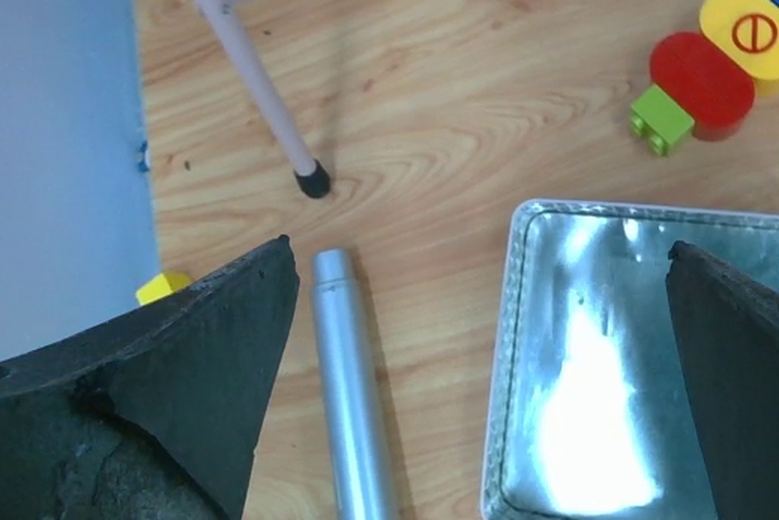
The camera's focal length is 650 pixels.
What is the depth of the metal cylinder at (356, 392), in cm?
37.3
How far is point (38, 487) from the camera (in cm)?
6.3
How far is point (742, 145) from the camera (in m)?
0.377
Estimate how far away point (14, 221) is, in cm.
39.3
